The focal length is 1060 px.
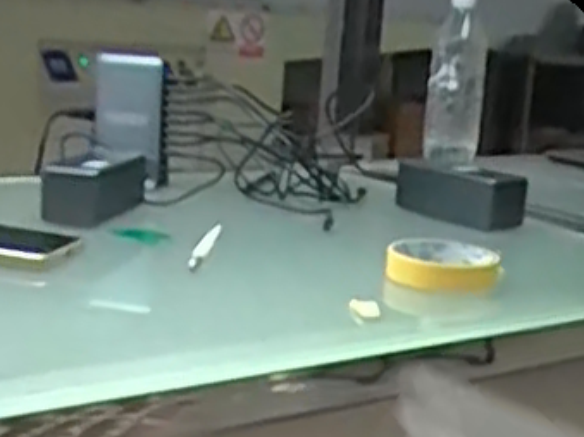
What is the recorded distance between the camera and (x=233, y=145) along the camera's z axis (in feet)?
3.60

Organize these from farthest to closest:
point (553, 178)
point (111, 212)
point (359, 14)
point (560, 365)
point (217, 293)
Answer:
point (553, 178) > point (359, 14) > point (217, 293) > point (111, 212) > point (560, 365)

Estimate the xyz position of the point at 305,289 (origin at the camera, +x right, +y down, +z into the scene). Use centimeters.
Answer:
(1.5, 8.0, 118.7)

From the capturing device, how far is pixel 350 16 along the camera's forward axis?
4.232 feet

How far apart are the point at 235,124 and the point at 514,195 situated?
0.29 metres

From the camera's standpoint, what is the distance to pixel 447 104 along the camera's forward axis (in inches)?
53.48

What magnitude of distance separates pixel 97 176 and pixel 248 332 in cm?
34.5

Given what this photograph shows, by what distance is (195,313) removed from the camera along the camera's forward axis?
115.7 centimetres

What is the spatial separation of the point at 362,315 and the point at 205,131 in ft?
1.41

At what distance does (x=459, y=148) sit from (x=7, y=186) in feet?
1.96

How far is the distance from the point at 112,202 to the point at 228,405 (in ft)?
1.25

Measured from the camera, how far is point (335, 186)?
3.552 ft

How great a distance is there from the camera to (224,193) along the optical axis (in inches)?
41.67

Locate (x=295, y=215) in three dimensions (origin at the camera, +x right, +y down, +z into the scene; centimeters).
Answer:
(0.4, -0.3, 113.6)

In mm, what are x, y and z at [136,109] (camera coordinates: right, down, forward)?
(-153, -108, 1041)

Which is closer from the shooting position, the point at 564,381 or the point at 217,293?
the point at 564,381

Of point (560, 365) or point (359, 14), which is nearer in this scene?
point (560, 365)

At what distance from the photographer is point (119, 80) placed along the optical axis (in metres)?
1.03

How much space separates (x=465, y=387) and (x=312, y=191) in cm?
40.8

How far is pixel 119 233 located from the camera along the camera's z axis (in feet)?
3.09

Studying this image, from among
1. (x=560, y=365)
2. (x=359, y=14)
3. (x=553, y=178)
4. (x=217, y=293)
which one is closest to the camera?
(x=560, y=365)

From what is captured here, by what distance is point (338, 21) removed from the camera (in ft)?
4.21
